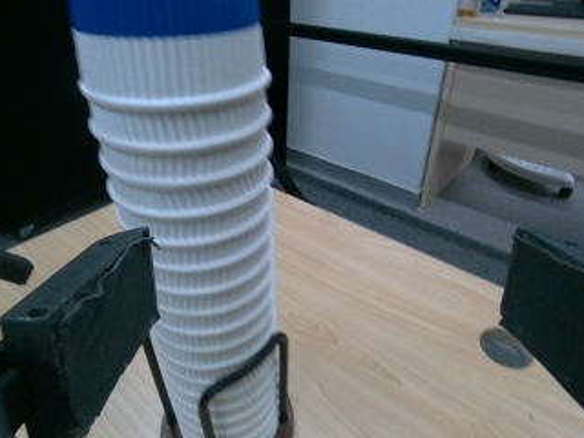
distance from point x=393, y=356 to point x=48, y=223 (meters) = 1.4
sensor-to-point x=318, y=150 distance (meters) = 1.9
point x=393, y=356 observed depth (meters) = 0.4
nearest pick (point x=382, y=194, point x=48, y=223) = point x=48, y=223
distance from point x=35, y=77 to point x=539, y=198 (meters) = 2.0
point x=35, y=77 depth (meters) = 1.2
